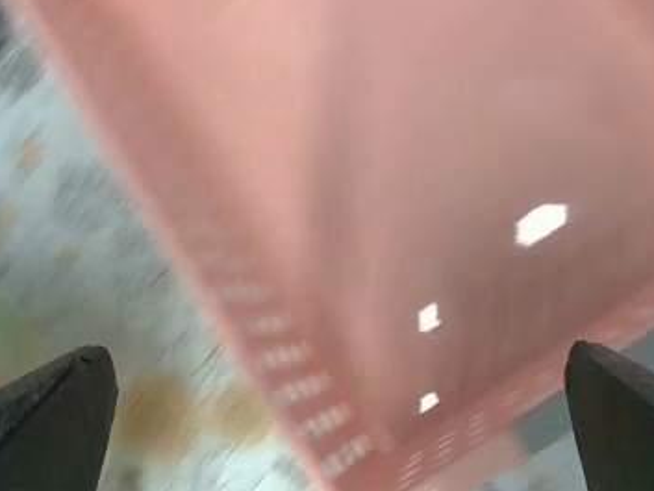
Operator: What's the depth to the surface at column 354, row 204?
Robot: ~0.352 m
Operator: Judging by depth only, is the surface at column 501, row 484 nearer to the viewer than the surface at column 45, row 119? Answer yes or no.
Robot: Yes
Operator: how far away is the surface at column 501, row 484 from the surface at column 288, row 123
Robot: ~0.182 m
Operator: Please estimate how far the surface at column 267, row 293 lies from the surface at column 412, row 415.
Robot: ~0.080 m
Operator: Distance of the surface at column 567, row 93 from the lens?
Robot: ~0.337 m
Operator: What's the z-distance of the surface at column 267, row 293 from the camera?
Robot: ~0.341 m
